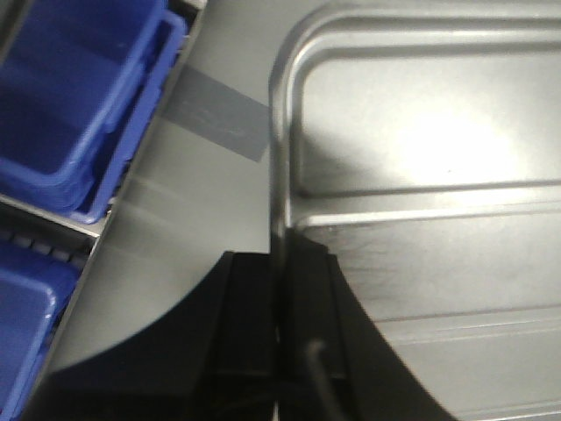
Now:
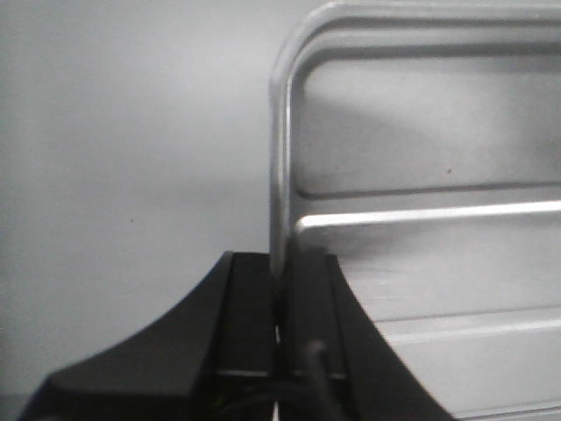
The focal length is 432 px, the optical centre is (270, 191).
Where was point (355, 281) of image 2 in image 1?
[355, 281]
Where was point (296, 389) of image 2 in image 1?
on the gripper
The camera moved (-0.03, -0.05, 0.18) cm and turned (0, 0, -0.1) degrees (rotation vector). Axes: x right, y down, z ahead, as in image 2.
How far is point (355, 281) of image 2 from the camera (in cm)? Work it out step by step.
In image 1: (355, 281)
Lens distortion: small
Corrected for the turn = (355, 281) rotated by (0, 0, 0.1) degrees = (355, 281)
Parallax in x = 355 - 355 = 0 px, too small to triangulate
Depth ≈ 16.3 cm
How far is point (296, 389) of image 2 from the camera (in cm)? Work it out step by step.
In image 1: it moves with the camera, so can't triangulate
Depth ≈ 7.5 cm
